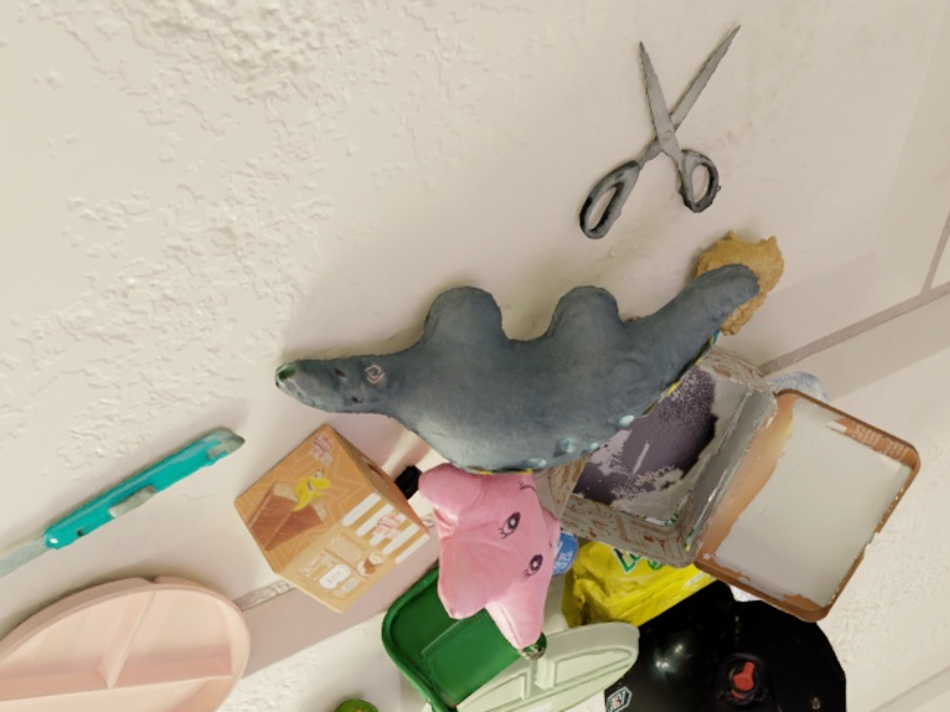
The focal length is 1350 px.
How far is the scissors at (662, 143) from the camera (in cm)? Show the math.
Edge pixels: (738, 27), (587, 236)
True span across the line of sight ~ 18.4 cm
Apparent span = sqrt((738 - 587)**2 + (236 - 27)**2) = 258 px
Depth = focal length * true span / apparent span = 1350 * 18.4 / 258 = 96.3 cm
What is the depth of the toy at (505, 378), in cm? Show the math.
Edge pixels: (273, 375), (716, 339)
True span across the line of sight ~ 32.0 cm
Apparent span = sqrt((716 - 273)**2 + (375 - 339)**2) = 444 px
Depth = focal length * true span / apparent span = 1350 * 32.0 / 444 = 97.3 cm
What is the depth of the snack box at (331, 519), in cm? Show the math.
Edge pixels: (278, 461), (380, 581)
True span across the line of sight ~ 11.7 cm
Apparent span = sqrt((380 - 278)**2 + (581 - 461)**2) = 157 px
Depth = focal length * true span / apparent span = 1350 * 11.7 / 157 = 100.6 cm
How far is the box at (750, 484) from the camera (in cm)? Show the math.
Edge pixels: (538, 477), (824, 618)
True span across the line of sight ~ 26.5 cm
Apparent span = sqrt((824 - 538)**2 + (618 - 477)**2) = 319 px
Depth = focal length * true span / apparent span = 1350 * 26.5 / 319 = 112.1 cm
